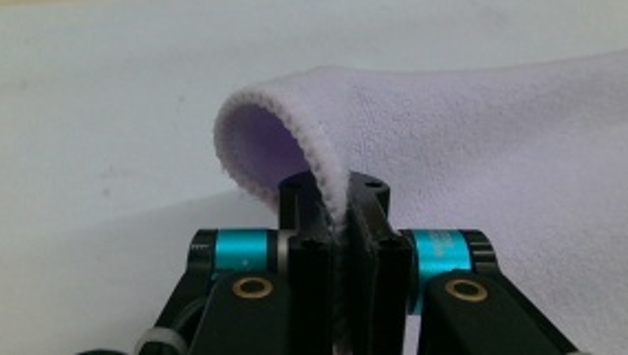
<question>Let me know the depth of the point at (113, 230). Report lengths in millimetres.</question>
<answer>Estimated at 174 millimetres.</answer>
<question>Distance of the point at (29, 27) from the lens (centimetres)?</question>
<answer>About 23.5 centimetres from the camera.</answer>
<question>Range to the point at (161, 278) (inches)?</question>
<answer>The point at (161, 278) sits about 6.6 inches away.</answer>
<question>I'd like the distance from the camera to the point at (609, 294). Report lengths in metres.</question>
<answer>Estimated at 0.201 metres.</answer>
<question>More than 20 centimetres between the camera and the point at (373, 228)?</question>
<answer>no</answer>
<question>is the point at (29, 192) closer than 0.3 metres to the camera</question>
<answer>yes</answer>
